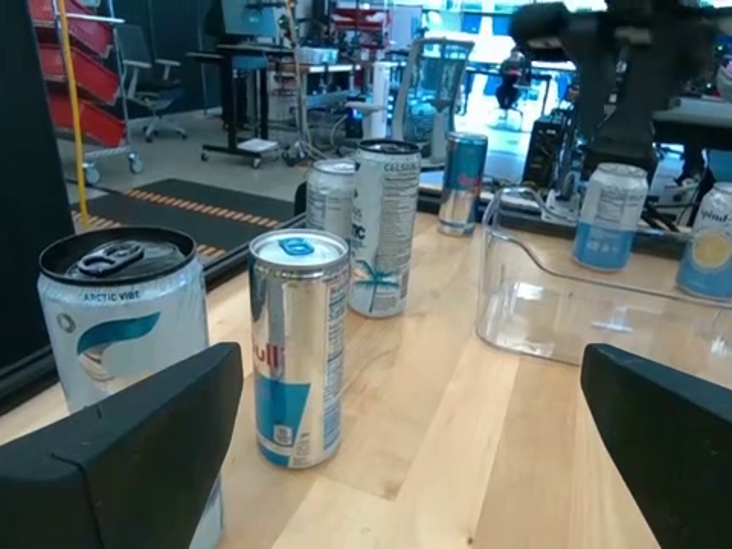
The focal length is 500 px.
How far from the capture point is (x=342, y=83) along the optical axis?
164.51 inches

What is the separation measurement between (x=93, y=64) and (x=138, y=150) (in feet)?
3.037

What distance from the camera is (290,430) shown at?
0.282 m

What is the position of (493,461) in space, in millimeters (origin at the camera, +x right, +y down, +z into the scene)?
(82, 120, 313)

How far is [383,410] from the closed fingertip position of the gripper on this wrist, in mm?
255

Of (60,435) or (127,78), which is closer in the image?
(60,435)

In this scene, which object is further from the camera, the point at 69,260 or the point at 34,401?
the point at 34,401

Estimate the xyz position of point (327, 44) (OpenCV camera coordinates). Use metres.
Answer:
(-0.325, -1.930, 4.172)

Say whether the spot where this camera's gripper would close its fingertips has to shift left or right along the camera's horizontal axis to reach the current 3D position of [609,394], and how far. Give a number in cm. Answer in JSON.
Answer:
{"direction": "right", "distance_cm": 3.6}

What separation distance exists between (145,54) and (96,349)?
4.665m

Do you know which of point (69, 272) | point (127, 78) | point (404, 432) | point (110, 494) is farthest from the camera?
point (127, 78)

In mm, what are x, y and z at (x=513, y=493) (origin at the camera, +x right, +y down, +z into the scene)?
(88, 131, 290)

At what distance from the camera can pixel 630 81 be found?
36.1 cm

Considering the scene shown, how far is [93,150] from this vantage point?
12.958 feet

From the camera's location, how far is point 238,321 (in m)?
0.456

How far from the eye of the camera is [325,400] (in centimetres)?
28.2

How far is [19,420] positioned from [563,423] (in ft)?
1.215

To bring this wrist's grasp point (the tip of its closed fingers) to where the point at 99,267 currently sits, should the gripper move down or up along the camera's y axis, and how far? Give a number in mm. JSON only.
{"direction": "up", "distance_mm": 23}

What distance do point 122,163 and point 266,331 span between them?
438.6 centimetres

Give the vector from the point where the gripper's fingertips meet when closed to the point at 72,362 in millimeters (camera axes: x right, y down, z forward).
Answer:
(-118, 11, 70)

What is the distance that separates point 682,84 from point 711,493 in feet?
1.196

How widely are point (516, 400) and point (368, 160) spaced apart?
22.4cm

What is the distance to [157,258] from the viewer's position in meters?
0.189

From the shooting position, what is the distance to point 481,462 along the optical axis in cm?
31.2

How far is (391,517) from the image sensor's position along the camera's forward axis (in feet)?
0.887

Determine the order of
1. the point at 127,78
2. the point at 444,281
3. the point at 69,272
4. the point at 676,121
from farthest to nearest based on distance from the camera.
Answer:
the point at 127,78, the point at 676,121, the point at 444,281, the point at 69,272

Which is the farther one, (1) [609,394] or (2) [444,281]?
(2) [444,281]
